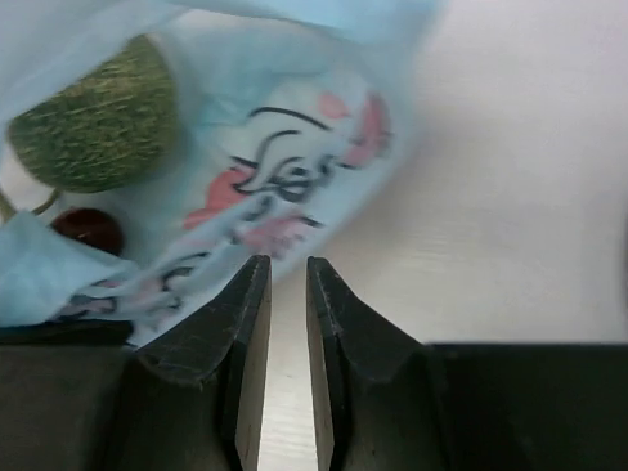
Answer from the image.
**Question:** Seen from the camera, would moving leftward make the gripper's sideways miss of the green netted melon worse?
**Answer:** No

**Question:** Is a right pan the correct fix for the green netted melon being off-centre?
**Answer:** No

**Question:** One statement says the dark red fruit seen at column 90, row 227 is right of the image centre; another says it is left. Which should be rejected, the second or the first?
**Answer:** The first

